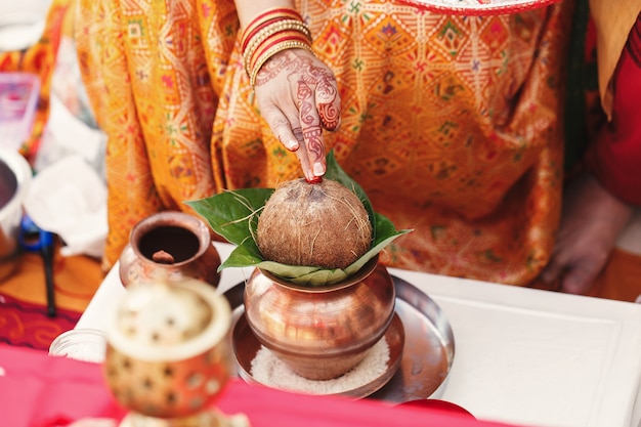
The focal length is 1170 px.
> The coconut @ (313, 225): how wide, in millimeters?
About 103 mm.
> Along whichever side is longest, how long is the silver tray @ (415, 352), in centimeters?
About 22.7 cm.
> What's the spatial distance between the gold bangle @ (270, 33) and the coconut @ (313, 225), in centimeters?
About 27.9 cm.
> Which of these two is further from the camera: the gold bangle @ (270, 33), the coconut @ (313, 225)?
The gold bangle.
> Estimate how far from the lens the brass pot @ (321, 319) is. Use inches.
About 42.0 in.
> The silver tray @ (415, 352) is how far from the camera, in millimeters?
About 1195 mm.
